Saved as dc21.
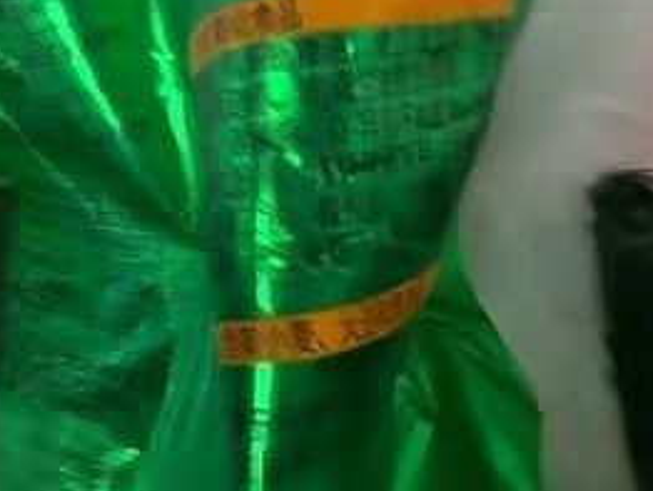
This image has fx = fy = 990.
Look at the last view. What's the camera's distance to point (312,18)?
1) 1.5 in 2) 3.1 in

2)

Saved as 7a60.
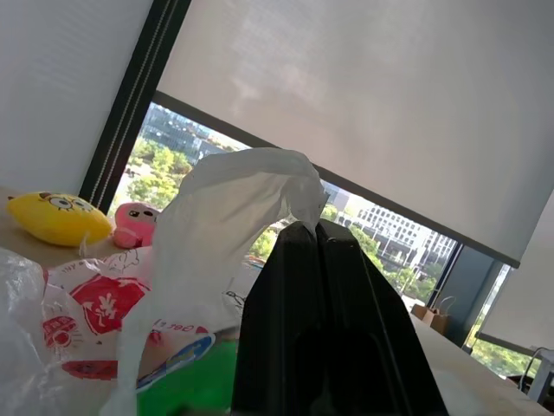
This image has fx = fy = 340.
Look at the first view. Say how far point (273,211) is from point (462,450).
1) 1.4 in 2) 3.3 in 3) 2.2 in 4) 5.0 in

1)

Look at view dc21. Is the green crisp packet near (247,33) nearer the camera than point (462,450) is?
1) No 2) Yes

2)

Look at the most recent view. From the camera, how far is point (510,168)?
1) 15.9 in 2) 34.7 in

2)

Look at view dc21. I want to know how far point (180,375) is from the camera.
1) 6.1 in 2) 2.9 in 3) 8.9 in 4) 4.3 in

4)

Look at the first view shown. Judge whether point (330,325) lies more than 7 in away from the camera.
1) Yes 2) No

2)

